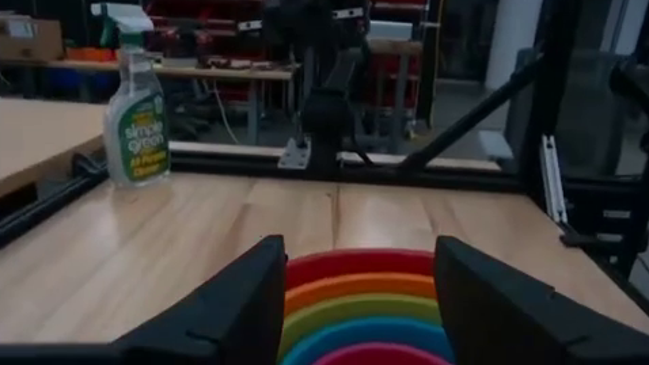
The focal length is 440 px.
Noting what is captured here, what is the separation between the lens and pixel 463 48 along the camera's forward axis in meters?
4.766

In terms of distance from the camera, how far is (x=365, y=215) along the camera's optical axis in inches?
25.76

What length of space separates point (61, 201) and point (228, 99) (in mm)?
3066

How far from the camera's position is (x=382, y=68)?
328.4cm

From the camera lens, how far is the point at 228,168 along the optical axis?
79.0cm

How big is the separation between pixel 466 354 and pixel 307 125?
2.226 feet

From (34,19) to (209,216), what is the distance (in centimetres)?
263.1

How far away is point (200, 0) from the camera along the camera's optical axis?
11.614 feet

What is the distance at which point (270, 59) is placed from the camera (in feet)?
9.588

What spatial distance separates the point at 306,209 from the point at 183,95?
3186mm

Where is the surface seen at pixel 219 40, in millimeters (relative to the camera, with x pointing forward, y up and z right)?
(3119, 1012, -745)

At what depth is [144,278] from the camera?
47.8 centimetres

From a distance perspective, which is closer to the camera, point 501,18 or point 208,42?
point 208,42

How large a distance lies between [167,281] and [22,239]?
0.708 ft

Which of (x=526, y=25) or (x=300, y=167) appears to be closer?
(x=300, y=167)

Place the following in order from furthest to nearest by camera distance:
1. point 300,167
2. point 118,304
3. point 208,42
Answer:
point 208,42, point 300,167, point 118,304

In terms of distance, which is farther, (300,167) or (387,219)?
(300,167)

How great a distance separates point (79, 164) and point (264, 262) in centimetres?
74.6

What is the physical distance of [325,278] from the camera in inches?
12.98

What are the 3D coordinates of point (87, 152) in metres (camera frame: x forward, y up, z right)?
(0.790, 0.054, -0.425)

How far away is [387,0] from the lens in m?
3.677

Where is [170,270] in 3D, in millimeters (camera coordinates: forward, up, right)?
(495, -99, -173)

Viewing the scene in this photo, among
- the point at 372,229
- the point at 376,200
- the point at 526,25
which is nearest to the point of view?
the point at 372,229
